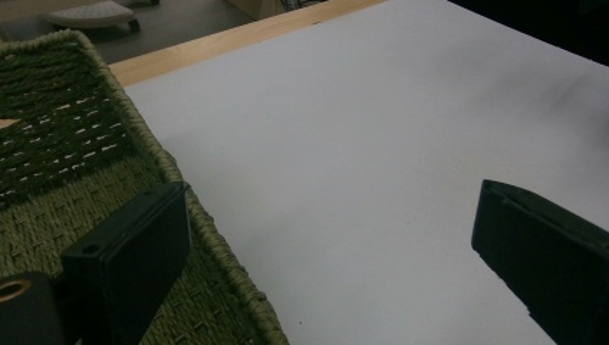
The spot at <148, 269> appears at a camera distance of seven centimetres.
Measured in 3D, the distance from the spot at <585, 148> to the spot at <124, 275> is forty-six centimetres.
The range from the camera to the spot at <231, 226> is twenty-six centimetres.
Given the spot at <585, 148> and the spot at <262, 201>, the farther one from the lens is the spot at <585, 148>.
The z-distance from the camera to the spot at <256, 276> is twenty-four centimetres.
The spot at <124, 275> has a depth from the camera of six centimetres.
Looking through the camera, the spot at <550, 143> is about thirty-six centimetres away.
